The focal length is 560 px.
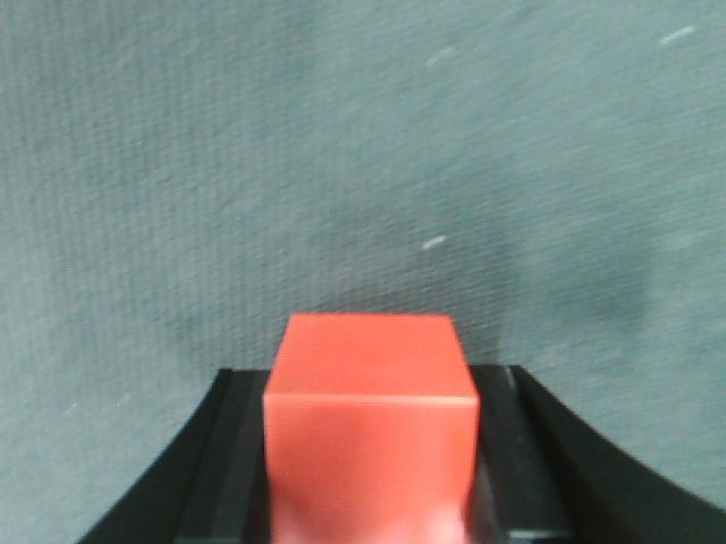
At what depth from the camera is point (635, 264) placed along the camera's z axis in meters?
0.11

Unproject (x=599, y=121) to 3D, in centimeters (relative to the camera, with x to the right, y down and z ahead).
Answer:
(4.4, -2.5, 10.7)

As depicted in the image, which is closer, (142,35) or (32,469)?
(142,35)

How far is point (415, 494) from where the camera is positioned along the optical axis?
0.09 meters

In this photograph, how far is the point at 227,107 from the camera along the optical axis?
110mm

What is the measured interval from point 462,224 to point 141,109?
2.66 inches

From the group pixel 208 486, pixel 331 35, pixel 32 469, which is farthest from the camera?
pixel 32 469

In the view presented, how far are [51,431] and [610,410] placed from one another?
0.12 meters

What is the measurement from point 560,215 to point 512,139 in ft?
0.06

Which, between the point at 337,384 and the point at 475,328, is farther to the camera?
the point at 475,328

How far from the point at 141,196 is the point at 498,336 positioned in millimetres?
79

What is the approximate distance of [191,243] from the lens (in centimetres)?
11.7

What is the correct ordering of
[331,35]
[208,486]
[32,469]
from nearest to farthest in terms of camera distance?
[208,486]
[331,35]
[32,469]

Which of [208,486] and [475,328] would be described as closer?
[208,486]

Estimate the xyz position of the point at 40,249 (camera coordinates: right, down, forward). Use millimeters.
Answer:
(-67, 0, 118)

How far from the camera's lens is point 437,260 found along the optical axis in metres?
0.12

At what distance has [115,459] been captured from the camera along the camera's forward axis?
0.13 metres

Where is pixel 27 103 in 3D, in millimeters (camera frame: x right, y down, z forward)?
(-66, -29, 110)

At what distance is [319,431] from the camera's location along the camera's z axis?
8.3 centimetres

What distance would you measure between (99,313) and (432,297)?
0.07 metres

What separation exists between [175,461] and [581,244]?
8.3 cm

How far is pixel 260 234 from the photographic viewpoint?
0.382 ft

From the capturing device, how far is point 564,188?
0.11m
